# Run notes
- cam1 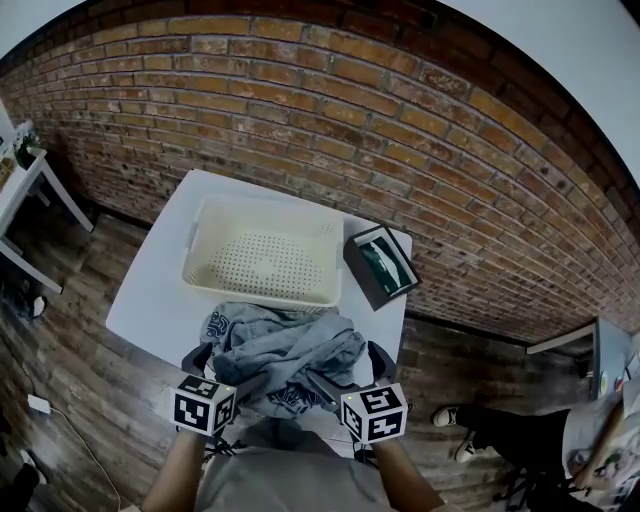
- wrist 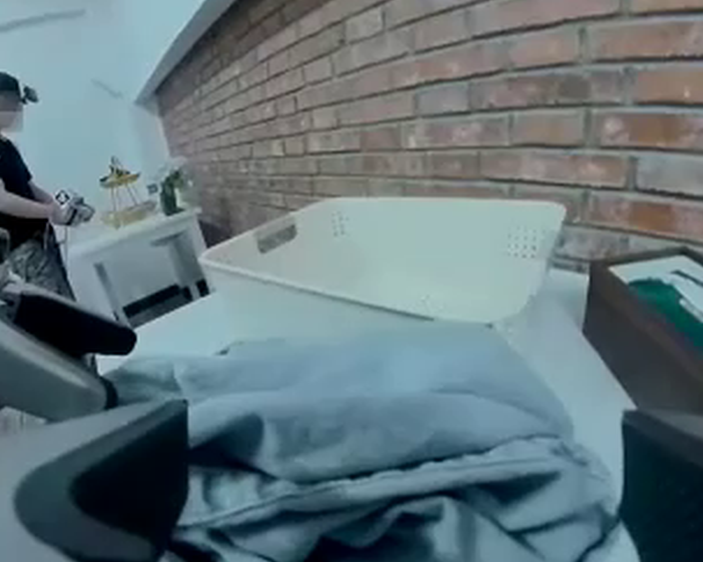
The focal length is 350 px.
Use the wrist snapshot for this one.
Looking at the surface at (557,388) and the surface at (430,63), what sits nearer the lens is the surface at (557,388).
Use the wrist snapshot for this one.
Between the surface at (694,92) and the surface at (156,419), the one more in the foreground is the surface at (156,419).
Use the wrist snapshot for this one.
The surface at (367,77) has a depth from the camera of 64.1 cm.
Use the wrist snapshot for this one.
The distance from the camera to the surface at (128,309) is 232.3 cm.
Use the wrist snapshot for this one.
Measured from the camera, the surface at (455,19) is 44.9 cm away.
